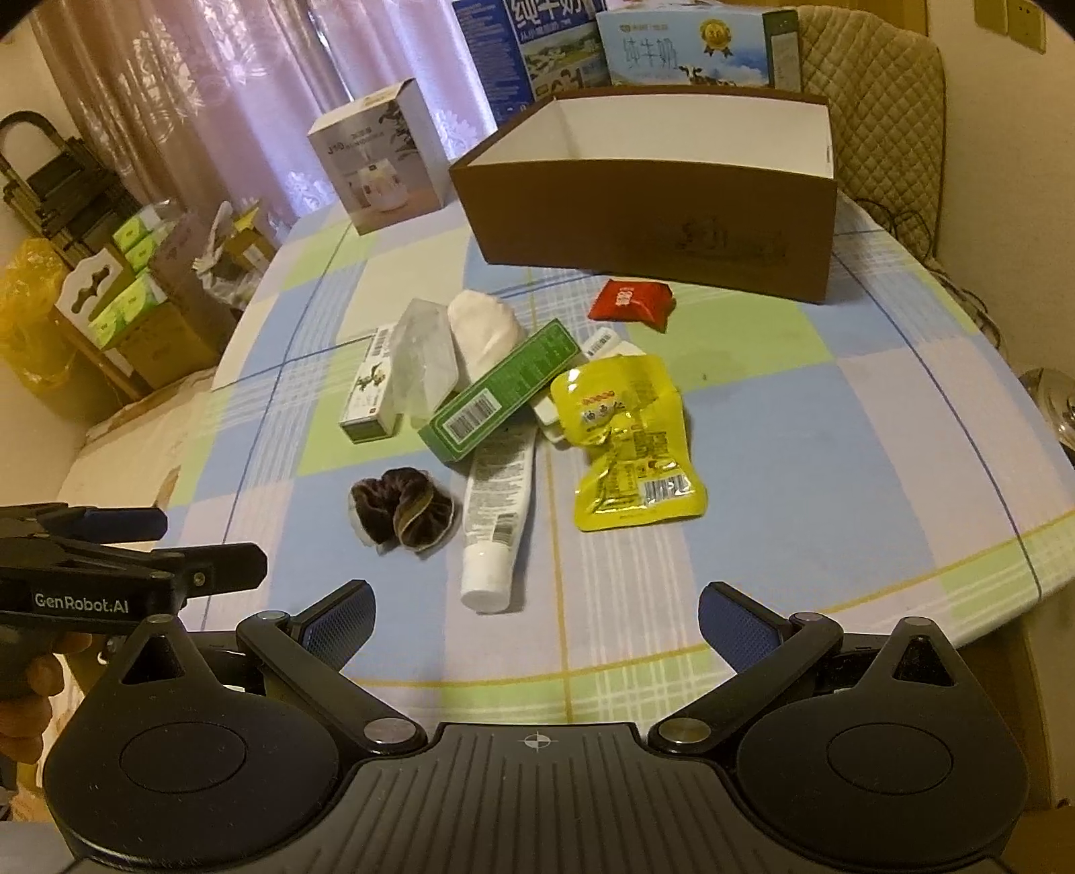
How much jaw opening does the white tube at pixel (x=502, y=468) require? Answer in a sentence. The real width of the white tube at pixel (x=502, y=468) is roughly 3.9 cm.
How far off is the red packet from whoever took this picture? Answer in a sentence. Measured from the camera, the red packet is 37.7 cm away.
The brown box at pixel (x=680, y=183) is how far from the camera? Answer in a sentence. Seen from the camera, the brown box at pixel (x=680, y=183) lies at a depth of 32.4 cm.
